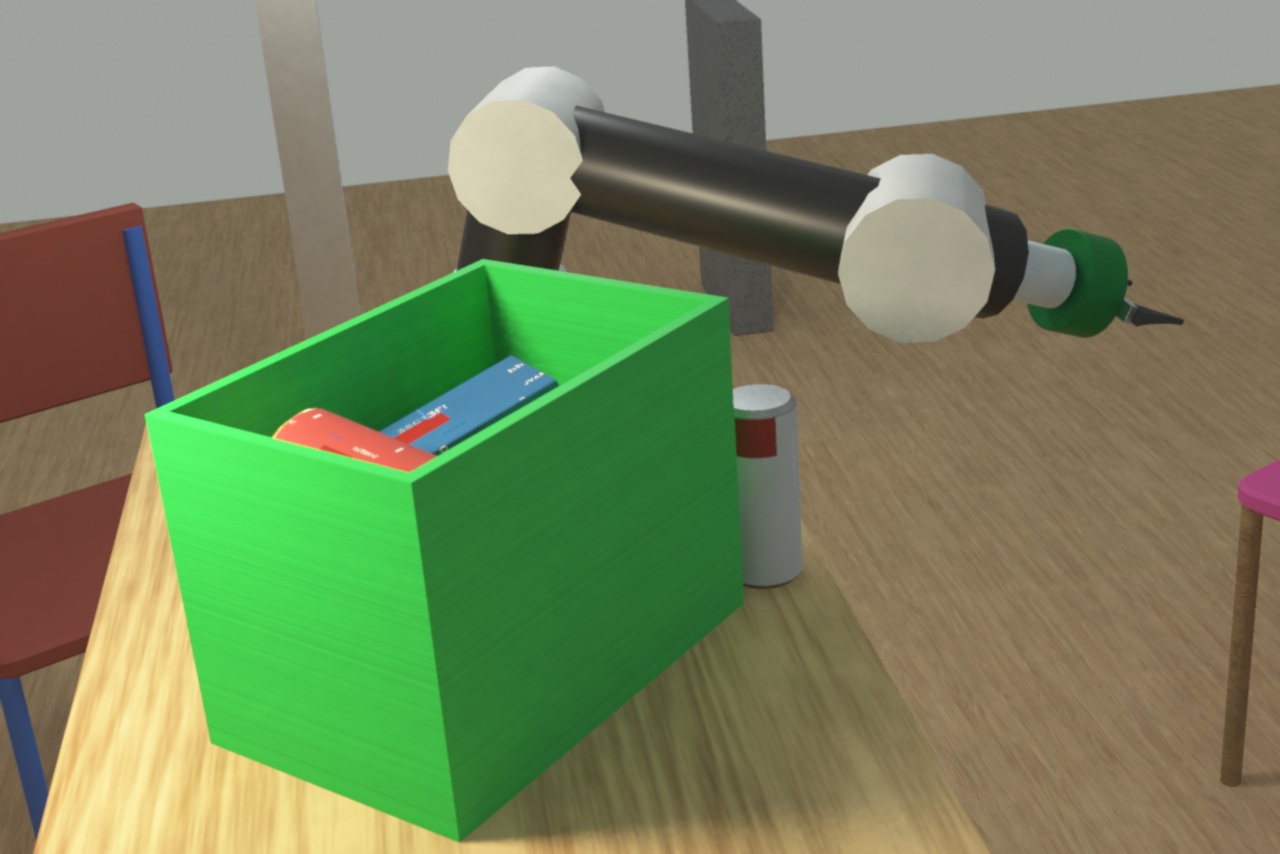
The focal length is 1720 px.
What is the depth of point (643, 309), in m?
1.115
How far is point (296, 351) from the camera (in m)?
1.048
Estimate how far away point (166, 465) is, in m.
0.976
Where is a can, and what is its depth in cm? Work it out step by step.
Location: (768, 485)
Edges: (764, 384), (774, 587)
Size in pixels = sqrt((774 - 764)^2 + (587 - 384)^2) = 203 px
Real size ≈ 14.1 cm
Distance from the camera = focal length * real size / size in pixels = 1720 * 14.1 / 203 = 119.5 cm
